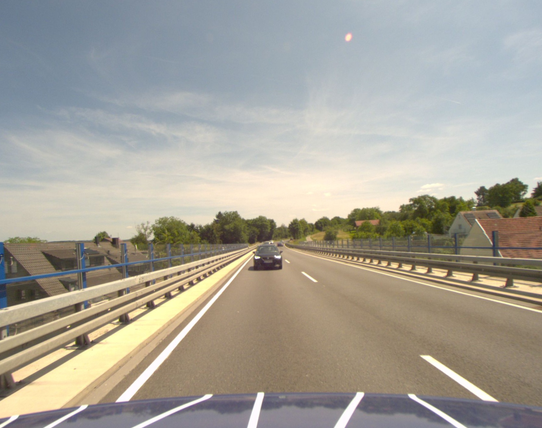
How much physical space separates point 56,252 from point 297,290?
34.5 meters

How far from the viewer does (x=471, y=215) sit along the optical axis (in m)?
72.7

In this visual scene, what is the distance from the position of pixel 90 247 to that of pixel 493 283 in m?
43.9

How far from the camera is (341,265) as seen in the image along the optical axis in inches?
810

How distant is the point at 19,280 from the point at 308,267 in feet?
99.0

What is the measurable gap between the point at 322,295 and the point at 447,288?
423cm

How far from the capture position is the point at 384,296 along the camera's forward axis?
28.5 feet

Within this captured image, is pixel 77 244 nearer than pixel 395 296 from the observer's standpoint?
No

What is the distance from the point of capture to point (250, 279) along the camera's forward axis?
13.7 m

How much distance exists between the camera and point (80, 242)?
1525 inches

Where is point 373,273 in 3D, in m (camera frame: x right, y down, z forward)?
(5.24, 3.07, 15.11)

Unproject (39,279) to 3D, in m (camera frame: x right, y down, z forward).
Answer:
(-23.54, 6.59, 28.56)

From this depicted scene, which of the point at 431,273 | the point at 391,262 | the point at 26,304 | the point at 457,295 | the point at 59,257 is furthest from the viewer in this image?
the point at 59,257

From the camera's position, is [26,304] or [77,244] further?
[77,244]

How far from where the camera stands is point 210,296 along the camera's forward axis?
937cm

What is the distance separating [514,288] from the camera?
8.34m

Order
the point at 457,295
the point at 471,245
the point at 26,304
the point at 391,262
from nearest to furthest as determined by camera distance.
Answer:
the point at 457,295
the point at 391,262
the point at 26,304
the point at 471,245

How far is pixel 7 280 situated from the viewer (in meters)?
29.1

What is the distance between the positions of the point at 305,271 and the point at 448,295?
8.81 m

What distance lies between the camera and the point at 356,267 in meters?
18.8

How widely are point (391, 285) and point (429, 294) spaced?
190cm

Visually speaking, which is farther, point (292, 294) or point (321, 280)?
point (321, 280)

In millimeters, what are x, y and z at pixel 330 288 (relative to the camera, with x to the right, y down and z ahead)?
(2131, 2724, 10554)
